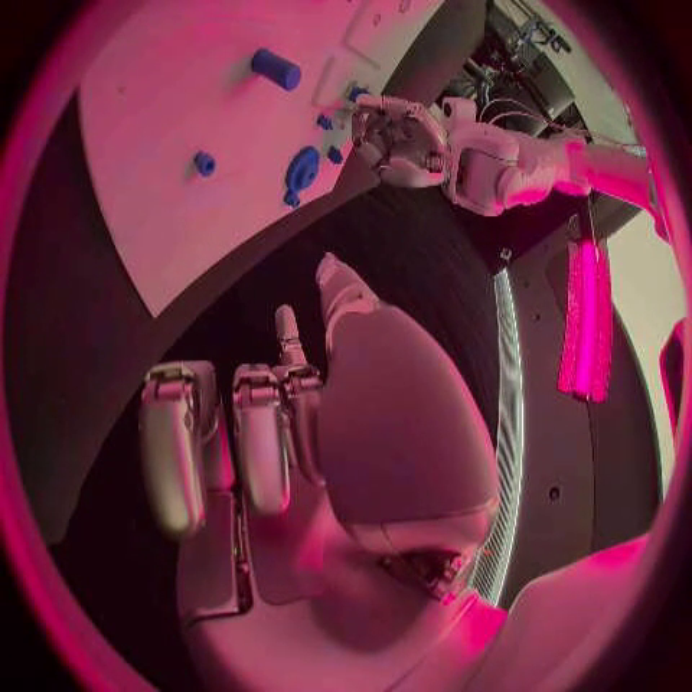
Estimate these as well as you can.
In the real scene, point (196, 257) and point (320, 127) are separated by 20.8 cm, point to point.
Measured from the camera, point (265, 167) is 17.9 cm away.
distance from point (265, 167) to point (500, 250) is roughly 320.3 cm
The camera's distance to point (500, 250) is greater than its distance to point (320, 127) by 190.3 cm.
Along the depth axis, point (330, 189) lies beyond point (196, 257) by 20.1 cm.
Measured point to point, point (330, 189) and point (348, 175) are 6.7 cm apart.
